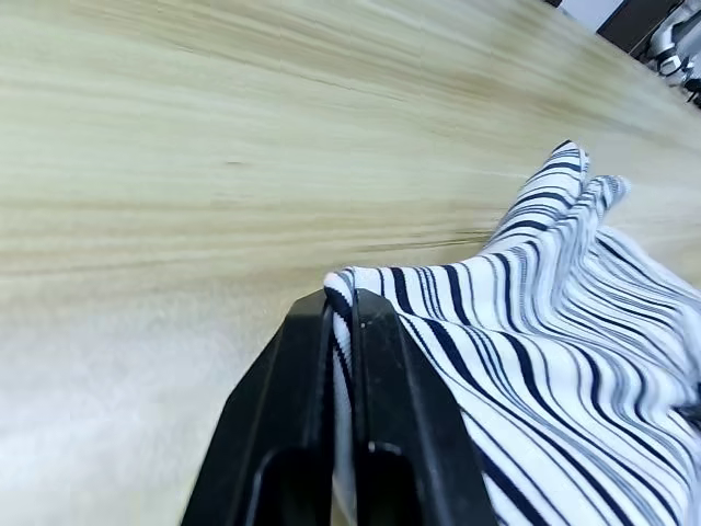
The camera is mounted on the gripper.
Of the two, the point at (232,419) and the point at (346,113), the farther is the point at (346,113).
The estimated depth of the point at (229,288) from the camera is 113 millimetres.
Of the point at (353,226) and the point at (581,178), the one nearer the lens is the point at (353,226).
